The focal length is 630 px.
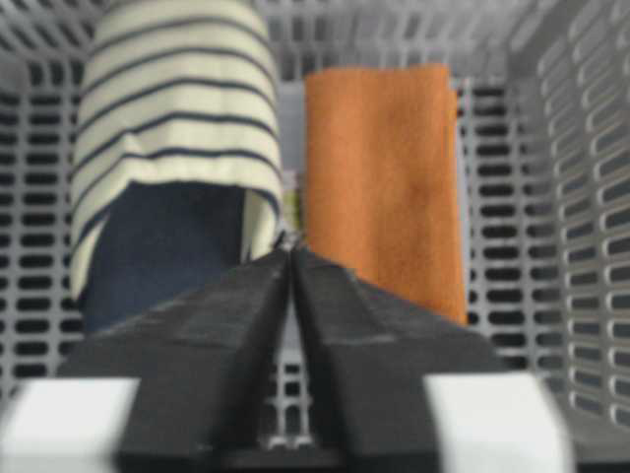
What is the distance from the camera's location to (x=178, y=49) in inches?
12.60

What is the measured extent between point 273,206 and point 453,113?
11.2 centimetres

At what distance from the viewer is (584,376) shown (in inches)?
15.09

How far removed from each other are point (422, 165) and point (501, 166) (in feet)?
0.445

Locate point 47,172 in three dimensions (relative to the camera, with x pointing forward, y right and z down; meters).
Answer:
(0.431, -0.177, -0.041)

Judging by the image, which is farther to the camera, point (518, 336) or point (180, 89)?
point (518, 336)

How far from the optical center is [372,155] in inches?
13.12

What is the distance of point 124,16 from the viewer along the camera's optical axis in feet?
1.114

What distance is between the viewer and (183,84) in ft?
1.018

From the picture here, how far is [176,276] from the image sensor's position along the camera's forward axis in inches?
13.22

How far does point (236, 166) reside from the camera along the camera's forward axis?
297 mm

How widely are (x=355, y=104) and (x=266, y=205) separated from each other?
7.6cm

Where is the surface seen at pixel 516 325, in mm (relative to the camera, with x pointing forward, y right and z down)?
(417, 142, 62)

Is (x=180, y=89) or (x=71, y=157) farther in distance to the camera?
(x=71, y=157)

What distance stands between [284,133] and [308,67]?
11.0 centimetres

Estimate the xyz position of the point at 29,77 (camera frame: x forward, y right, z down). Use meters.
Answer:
(0.457, -0.201, -0.113)

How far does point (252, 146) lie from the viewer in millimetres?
303

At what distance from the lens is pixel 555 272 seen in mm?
411

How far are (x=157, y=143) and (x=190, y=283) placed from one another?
79 millimetres

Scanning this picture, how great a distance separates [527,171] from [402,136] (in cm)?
15.1

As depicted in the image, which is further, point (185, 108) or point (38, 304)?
point (38, 304)
